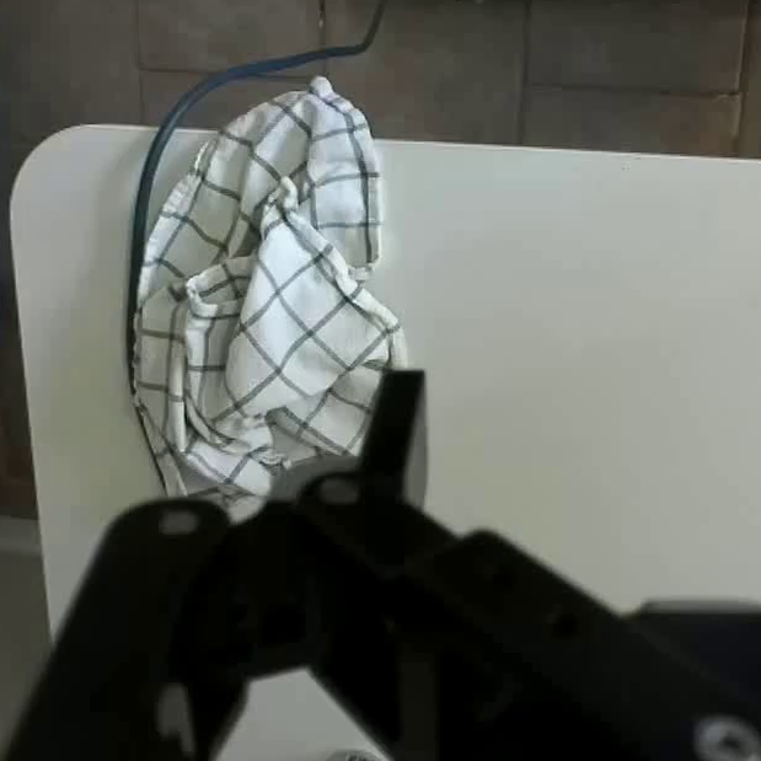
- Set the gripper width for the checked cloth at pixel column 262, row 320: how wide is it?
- 170 millimeters
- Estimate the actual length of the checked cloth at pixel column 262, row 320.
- 265 millimeters
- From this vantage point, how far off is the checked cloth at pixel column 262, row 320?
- 603 millimeters
